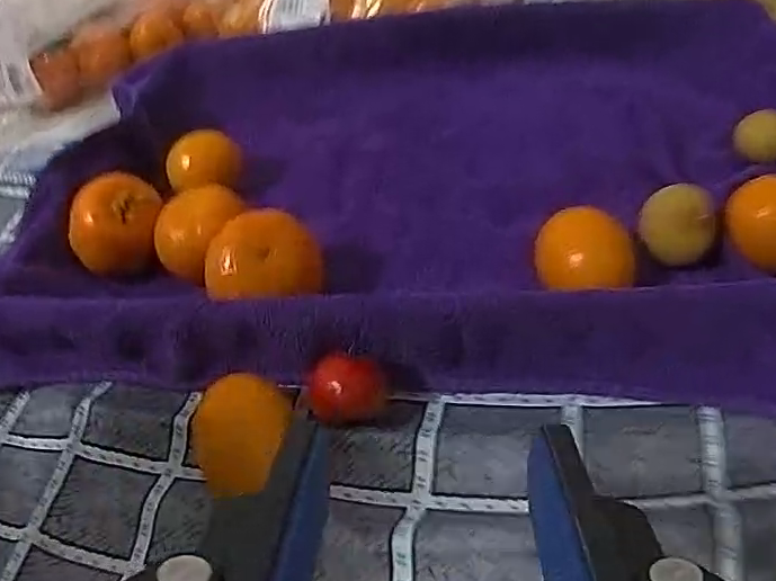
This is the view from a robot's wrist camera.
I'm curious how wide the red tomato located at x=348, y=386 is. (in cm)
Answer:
~2.5 centimeters
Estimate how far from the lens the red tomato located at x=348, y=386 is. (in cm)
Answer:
~20.2 centimeters
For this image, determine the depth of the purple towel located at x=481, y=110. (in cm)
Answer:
~32.7 centimeters
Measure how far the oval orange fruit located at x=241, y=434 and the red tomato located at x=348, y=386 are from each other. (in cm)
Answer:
~3.4 centimeters
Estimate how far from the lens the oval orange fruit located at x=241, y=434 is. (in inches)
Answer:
~7.5 inches
